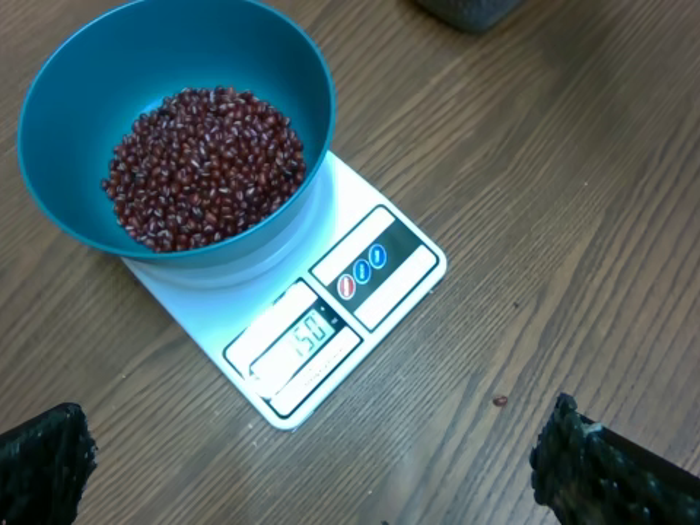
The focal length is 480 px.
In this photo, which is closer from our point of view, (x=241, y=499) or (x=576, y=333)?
(x=241, y=499)

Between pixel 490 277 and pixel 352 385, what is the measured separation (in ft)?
0.385

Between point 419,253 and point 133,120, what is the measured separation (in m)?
0.208

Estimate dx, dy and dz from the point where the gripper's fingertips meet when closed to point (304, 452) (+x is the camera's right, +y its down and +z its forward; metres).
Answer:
(-0.021, 0.079, 0.185)

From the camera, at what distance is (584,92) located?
1.247 feet

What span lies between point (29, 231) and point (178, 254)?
190 millimetres

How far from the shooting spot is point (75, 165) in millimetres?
272

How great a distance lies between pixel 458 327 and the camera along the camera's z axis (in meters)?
0.310

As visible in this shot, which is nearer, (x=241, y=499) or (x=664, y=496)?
(x=664, y=496)

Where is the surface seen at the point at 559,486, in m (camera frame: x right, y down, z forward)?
(0.040, 0.043, 0.092)

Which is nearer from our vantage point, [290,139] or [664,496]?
[664,496]

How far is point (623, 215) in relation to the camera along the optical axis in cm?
34.3

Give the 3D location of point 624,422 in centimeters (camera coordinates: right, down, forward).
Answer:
(16.6, 9.7, 29.3)

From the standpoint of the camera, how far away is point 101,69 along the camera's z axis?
0.278 metres

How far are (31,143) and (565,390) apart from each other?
33.7 centimetres

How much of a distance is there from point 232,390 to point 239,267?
78 millimetres

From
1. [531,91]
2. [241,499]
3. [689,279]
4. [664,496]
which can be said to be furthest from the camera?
[531,91]

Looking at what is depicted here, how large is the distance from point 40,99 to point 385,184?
0.723 feet

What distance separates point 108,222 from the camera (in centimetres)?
27.6

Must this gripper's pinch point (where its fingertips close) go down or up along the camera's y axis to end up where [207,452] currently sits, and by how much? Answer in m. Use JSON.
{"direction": "down", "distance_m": 0.080}

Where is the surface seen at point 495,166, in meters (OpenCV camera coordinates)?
(0.106, -0.070, 0.354)

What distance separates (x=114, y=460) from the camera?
0.275m

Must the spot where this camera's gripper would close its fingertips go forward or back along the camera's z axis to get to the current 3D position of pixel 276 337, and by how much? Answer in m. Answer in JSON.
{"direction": "forward", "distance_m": 0.191}

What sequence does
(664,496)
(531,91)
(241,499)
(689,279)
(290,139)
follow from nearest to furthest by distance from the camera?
(664,496), (241,499), (290,139), (689,279), (531,91)

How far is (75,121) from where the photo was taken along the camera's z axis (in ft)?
0.893

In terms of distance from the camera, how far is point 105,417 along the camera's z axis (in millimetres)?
283

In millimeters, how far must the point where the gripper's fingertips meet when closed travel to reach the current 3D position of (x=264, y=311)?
200
